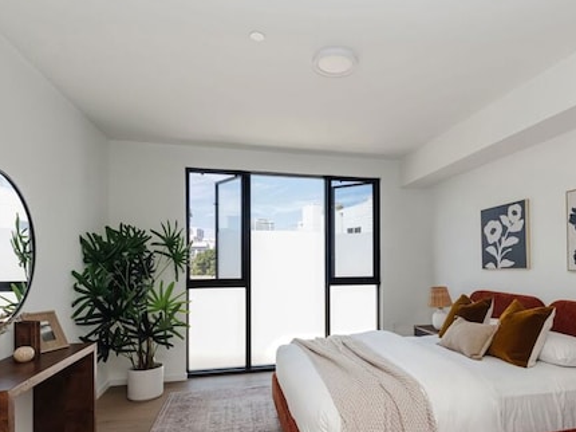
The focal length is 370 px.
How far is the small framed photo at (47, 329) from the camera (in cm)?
260.9
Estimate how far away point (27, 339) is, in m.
2.34
